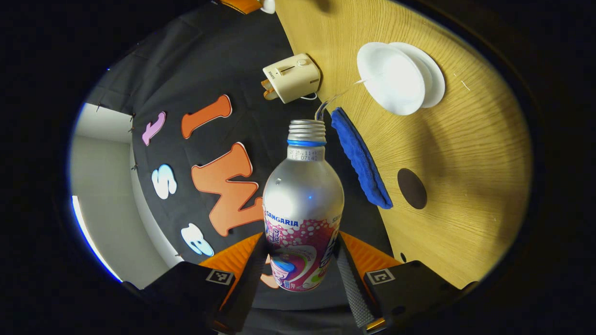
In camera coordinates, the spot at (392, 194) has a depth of 33 cm.
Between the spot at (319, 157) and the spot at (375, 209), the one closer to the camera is the spot at (319, 157).
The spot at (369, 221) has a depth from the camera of 50 cm.
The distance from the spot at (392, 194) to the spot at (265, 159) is 44 cm.
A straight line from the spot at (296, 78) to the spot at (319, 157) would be 41 cm long.
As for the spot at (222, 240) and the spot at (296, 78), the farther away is the spot at (222, 240).
